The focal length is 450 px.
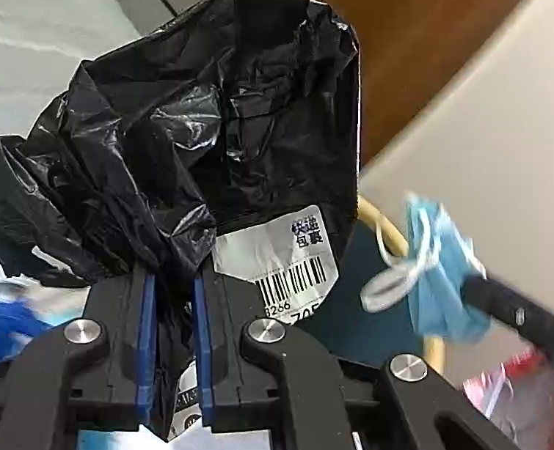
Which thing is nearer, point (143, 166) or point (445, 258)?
point (143, 166)

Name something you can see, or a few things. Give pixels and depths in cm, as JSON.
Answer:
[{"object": "mask", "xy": [438, 267], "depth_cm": 23.7}, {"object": "crumpled black plastic bag", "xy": [181, 142], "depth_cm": 10.9}]

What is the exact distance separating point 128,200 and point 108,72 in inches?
1.43

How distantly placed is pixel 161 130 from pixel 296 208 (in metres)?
0.049

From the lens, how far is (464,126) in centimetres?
46.5

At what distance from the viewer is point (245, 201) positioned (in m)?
0.129

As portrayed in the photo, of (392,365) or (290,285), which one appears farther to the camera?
(290,285)

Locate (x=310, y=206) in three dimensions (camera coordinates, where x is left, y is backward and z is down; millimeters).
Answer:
(-10, -137, -5)

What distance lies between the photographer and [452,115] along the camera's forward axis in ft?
1.542

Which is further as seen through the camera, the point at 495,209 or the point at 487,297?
the point at 495,209

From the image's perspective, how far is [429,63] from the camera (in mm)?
568

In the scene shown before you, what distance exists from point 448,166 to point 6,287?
1.476 feet

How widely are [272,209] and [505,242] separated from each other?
16.86 inches

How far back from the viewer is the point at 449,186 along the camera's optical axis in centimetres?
49.5

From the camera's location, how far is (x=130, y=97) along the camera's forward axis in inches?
4.23

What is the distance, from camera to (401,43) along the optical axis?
1.910ft

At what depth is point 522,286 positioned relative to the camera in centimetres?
47.0

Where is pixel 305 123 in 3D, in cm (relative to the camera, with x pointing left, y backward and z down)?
(-0.8, -12.5, -2.8)
